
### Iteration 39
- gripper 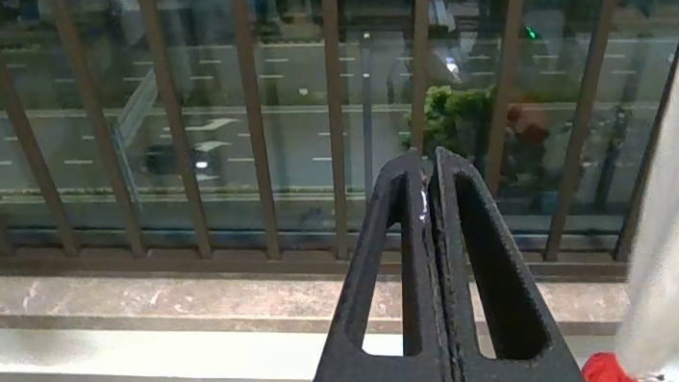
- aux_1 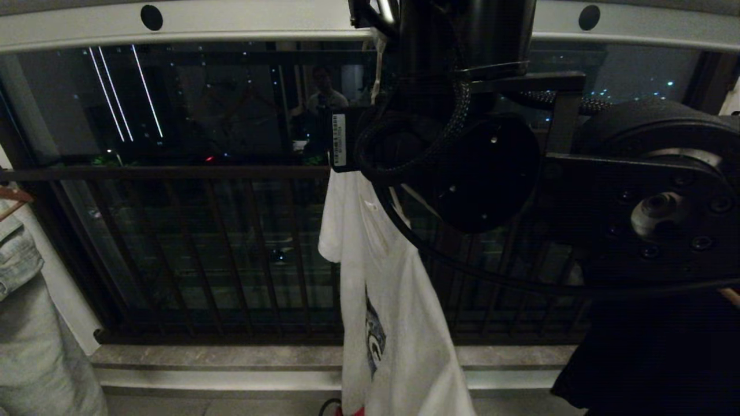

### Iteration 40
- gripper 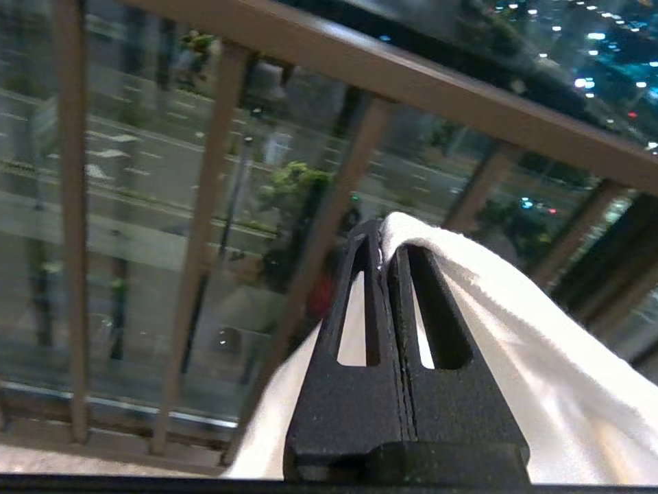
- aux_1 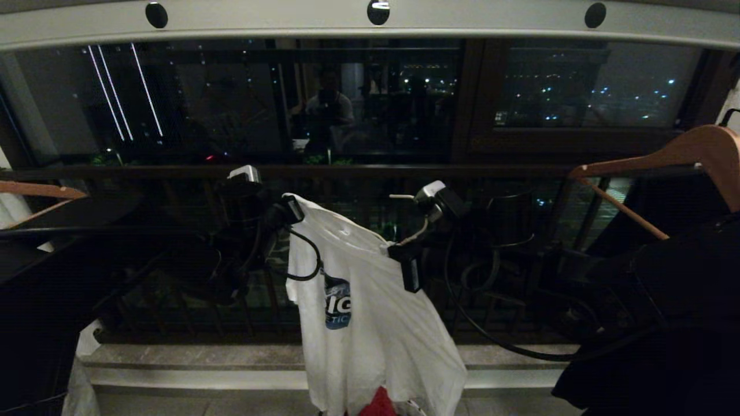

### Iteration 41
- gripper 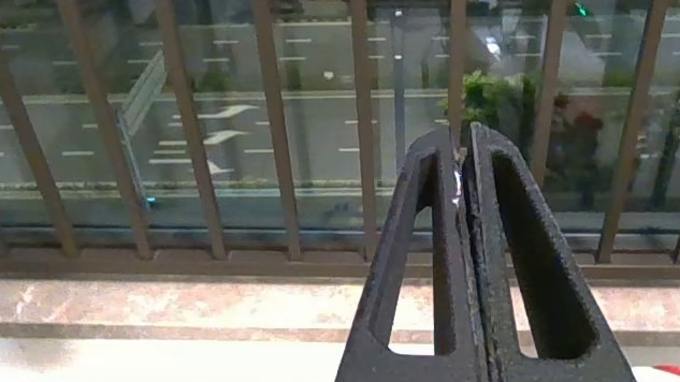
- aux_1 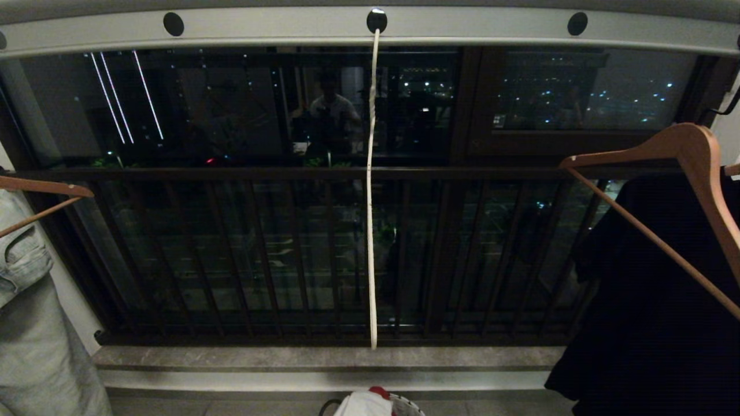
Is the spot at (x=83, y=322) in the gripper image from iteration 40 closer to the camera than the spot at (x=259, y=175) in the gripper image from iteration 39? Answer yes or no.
yes
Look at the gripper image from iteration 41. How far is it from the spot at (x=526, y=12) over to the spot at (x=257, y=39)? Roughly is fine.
approximately 38 centimetres
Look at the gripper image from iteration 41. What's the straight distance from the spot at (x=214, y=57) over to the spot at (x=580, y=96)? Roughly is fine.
approximately 54 centimetres
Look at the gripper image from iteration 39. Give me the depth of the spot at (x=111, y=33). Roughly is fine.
approximately 100 centimetres
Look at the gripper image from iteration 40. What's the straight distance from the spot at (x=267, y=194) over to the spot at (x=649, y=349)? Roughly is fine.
approximately 61 centimetres
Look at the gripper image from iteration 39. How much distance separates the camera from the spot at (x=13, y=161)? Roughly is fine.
approximately 119 centimetres
